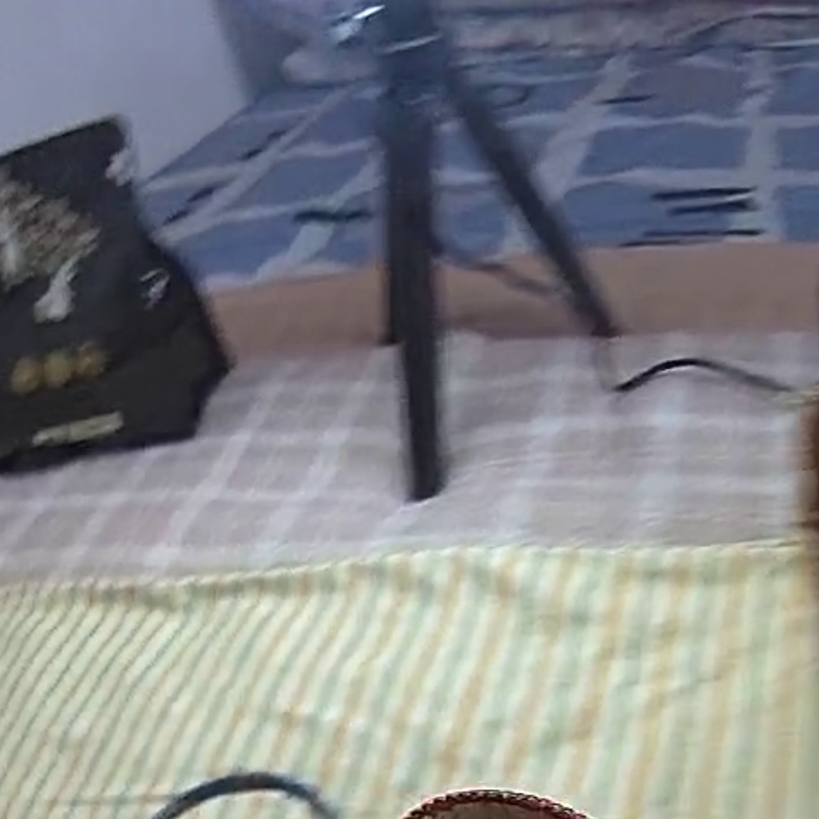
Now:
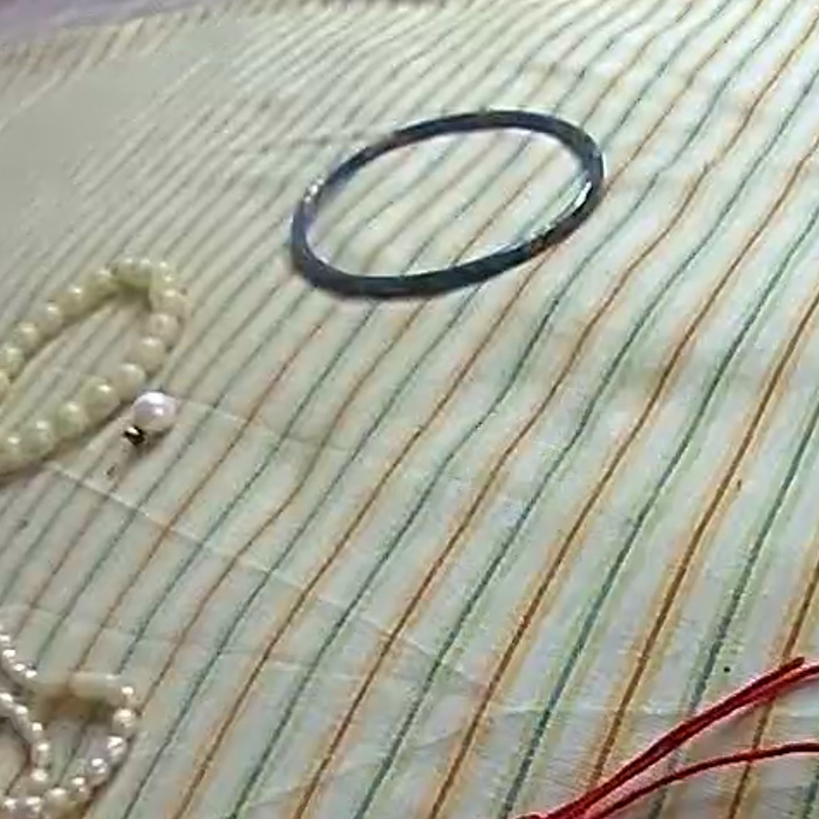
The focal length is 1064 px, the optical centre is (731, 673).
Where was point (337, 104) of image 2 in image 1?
[122, 751]
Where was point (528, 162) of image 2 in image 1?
out of view
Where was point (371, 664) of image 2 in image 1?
out of view
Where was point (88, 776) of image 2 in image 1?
out of view
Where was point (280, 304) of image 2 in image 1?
out of view
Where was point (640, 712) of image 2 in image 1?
out of view
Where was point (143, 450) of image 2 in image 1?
out of view
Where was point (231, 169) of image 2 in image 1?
out of view
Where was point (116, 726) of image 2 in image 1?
out of view
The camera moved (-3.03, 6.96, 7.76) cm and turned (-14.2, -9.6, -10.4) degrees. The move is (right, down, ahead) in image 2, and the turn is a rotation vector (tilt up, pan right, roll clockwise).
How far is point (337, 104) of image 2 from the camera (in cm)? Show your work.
Match in image 1: (122, 751)
Lens distortion: too large to triangulate
Depth by eye ≈ 24.0 cm
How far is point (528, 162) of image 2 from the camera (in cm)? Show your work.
Match in image 1: out of view, so can't triangulate
Depth by eye ≈ 21.4 cm
